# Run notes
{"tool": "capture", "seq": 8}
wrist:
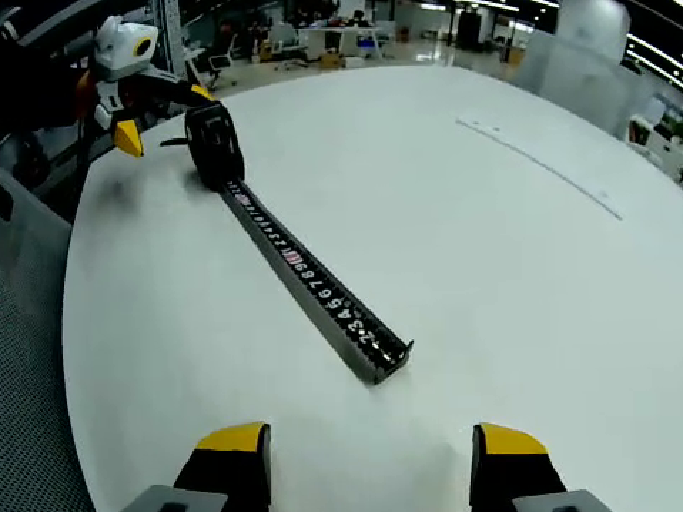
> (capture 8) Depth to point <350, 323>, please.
16.8 cm
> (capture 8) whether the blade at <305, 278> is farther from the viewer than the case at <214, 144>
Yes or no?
no
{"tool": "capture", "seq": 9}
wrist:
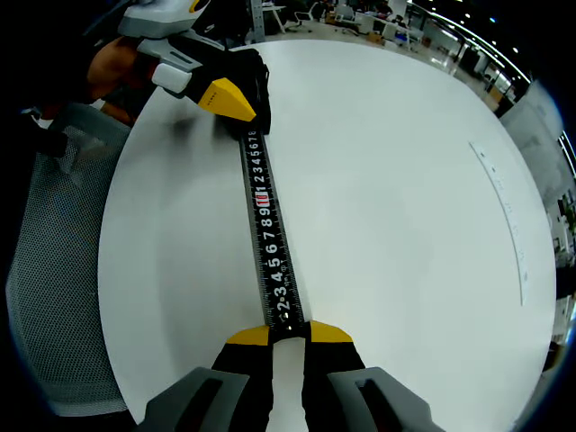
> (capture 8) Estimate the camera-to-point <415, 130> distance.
37.1 cm
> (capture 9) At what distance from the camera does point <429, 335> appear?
11.6 cm
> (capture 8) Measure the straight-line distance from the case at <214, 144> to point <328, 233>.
15.7 cm
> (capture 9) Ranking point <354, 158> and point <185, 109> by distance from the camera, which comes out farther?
point <185, 109>
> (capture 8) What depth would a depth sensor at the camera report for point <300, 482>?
11.7 cm
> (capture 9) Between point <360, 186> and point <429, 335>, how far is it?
15.3 cm
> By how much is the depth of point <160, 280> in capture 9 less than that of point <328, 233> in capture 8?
10.2 cm
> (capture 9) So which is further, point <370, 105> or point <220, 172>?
point <370, 105>
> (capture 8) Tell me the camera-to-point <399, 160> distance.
31.2 cm
